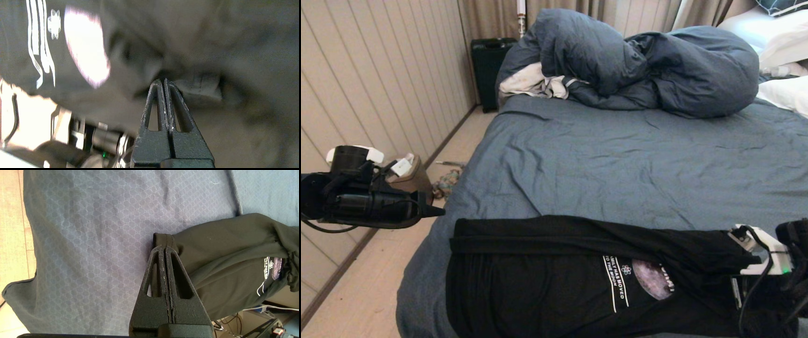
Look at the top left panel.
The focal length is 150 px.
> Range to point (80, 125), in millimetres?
Around 616 millimetres.
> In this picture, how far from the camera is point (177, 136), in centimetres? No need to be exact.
Around 8 centimetres.
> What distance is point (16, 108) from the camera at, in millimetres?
Around 980 millimetres.
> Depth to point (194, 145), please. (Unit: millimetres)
Around 71 millimetres.
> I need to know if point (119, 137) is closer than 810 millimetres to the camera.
Yes.
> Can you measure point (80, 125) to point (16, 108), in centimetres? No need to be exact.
Around 69 centimetres.
